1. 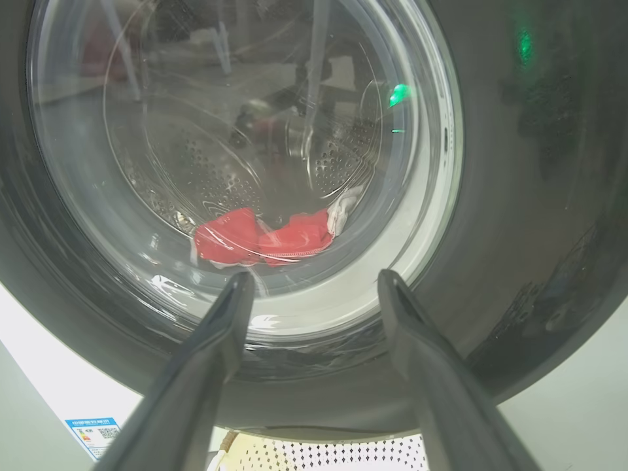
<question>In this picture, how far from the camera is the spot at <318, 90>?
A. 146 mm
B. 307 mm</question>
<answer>B. 307 mm</answer>
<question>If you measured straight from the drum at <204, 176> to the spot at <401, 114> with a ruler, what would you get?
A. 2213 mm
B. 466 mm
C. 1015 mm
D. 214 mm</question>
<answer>D. 214 mm</answer>
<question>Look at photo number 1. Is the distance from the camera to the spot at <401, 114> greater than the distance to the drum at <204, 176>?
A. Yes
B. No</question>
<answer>B. No</answer>
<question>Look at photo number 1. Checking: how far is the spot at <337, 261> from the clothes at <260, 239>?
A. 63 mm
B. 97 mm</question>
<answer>B. 97 mm</answer>
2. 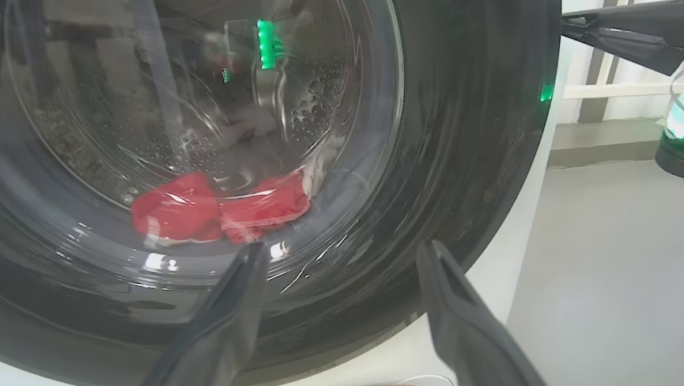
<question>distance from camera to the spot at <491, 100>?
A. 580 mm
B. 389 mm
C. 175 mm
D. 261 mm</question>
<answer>D. 261 mm</answer>
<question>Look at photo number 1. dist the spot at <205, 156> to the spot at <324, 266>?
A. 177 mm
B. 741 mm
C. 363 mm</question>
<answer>A. 177 mm</answer>
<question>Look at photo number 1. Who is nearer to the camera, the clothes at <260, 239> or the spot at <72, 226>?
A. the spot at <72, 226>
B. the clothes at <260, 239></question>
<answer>A. the spot at <72, 226></answer>
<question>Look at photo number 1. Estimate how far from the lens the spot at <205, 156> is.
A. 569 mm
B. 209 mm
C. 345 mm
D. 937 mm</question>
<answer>C. 345 mm</answer>
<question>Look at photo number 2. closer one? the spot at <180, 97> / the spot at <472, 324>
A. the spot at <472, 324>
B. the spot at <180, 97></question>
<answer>A. the spot at <472, 324></answer>
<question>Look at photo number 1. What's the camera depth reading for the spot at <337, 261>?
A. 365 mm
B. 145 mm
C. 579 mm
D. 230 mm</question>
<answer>A. 365 mm</answer>
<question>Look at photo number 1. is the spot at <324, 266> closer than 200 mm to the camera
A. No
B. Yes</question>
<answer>A. No</answer>
